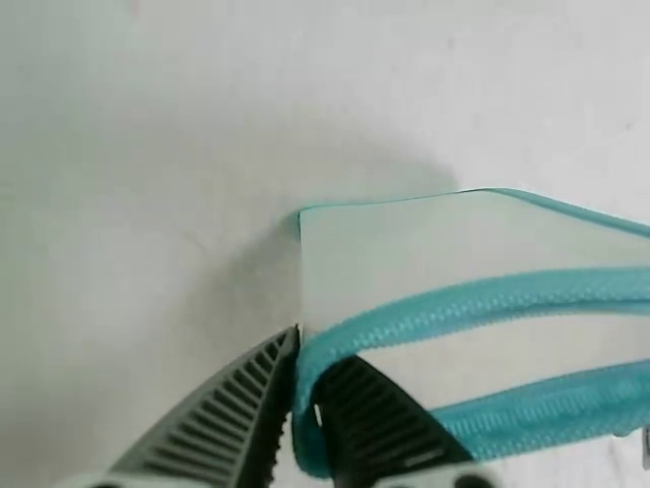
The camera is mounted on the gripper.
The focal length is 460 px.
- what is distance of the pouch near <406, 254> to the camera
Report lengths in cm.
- 25.3 cm
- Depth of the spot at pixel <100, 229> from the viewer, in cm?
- 28.3 cm
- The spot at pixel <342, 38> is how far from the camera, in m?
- 0.299 m
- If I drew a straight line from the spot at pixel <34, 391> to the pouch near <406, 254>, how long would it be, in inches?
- 9.3 in
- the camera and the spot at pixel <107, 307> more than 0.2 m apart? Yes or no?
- yes
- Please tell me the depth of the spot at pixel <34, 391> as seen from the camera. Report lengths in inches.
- 10.8 in
